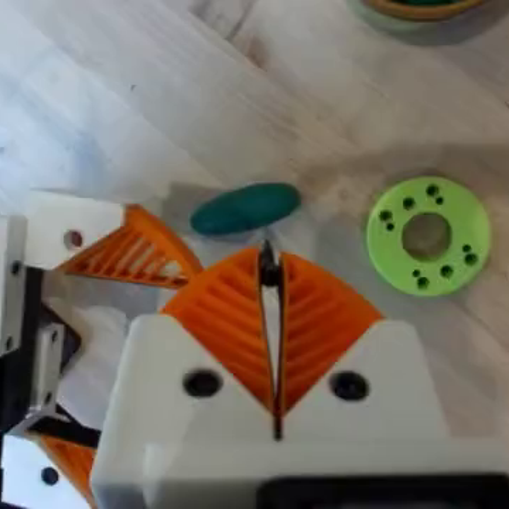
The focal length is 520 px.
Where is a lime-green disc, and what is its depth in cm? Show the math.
Pixel: (427, 276)
Opposite edges: (366, 236), (489, 236)
Size in the image = 489 - 366 = 123 px
Physical size: about 8.7 cm
Distance from the camera = focal length * physical size / size in the image = 520 * 8.7 / 123 = 36.8 cm
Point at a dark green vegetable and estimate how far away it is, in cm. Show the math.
Pixel: (245, 209)
Opposite edges: (191, 223), (298, 194)
Size in the image = sqrt((298 - 191)^2 + (223 - 194)^2) = 111 px
Physical size: about 8.8 cm
Distance from the camera = focal length * physical size / size in the image = 520 * 8.8 / 111 = 41.2 cm
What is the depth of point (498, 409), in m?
0.41
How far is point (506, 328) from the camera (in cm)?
39.8
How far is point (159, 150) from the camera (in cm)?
43.2
